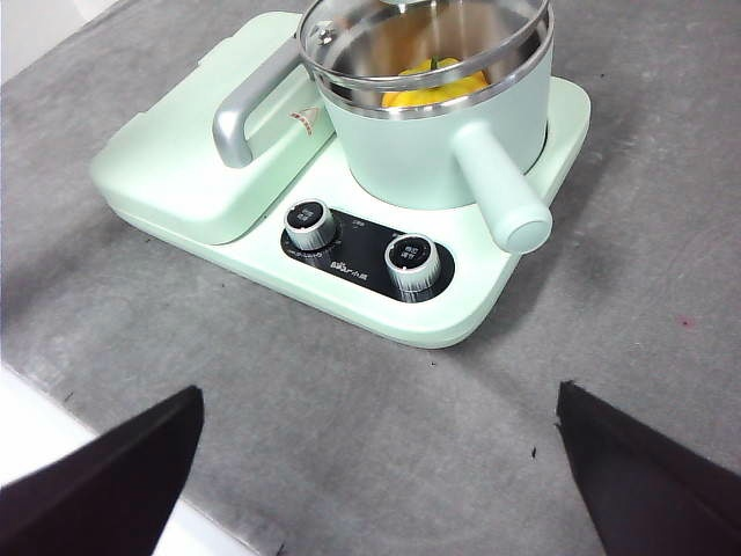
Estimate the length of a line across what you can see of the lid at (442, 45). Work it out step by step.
Real size: about 14.4 cm
Edge pixels: (300, 45), (519, 45)
Size in pixels = 519 - 300 = 219 px
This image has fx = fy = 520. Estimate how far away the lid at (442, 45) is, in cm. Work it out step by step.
Depth = focal length * real size / size in pixels = 520 * 14.4 / 219 = 34.2 cm
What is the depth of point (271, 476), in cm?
33.4
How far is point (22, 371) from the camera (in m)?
0.431
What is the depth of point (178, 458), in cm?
11.0
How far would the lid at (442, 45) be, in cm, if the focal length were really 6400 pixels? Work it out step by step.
Depth = focal length * real size / size in pixels = 6400 * 14.4 / 219 = 420.8 cm
